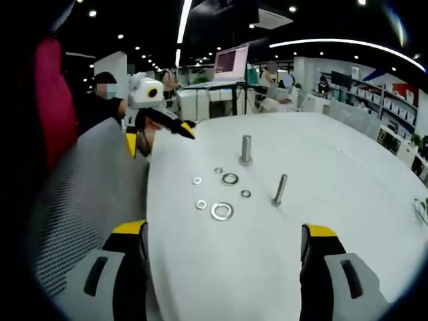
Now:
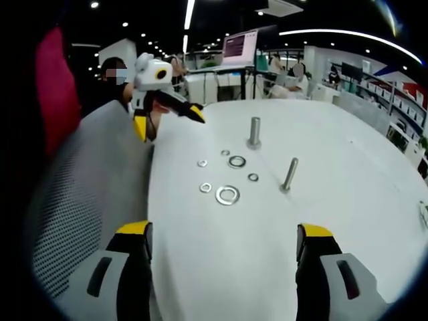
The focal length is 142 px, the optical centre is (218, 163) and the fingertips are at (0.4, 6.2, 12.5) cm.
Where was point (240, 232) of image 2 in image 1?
[235, 245]
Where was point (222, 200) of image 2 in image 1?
[218, 216]
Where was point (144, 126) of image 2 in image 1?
[134, 142]
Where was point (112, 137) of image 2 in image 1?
[109, 154]
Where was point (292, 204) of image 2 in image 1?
[284, 217]
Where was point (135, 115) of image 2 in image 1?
[127, 132]
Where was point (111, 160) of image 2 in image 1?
[108, 177]
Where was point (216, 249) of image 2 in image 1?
[213, 262]
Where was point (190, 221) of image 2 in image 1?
[188, 236]
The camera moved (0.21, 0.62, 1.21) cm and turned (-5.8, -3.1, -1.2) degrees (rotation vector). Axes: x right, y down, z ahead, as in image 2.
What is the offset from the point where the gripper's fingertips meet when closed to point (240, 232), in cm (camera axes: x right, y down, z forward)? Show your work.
Match in image 1: (235, 245)
Lens distortion: too large to triangulate
Estimated depth ~ 16.0 cm
Right of the camera ~ 2.7 cm
Down from the camera ~ 8.5 cm
From the fingertips = (right, down, depth) - fingertips = (2.7, 8.5, 16.0) - (0.4, 6.2, 12.5) = (2.3, 2.3, 3.5) cm
Would the fingertips close on that exact spot? no
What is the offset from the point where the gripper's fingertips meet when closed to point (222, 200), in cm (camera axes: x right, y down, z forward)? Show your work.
Match in image 1: (218, 216)
Lens distortion: small
Corrected for the turn = (218, 216) rotated by (5.8, 3.1, 1.2) degrees = (225, 200)
Shift in x = 225 - 222 = 3 px, too small to triangulate
Estimated depth ~ 20.1 cm
Right of the camera ~ 0.6 cm
Down from the camera ~ 5.4 cm
From the fingertips = (right, down, depth) - fingertips = (0.6, 5.4, 20.1) - (0.4, 6.2, 12.5) = (0.2, -0.8, 7.6) cm
Would the fingertips close on that exact spot? no
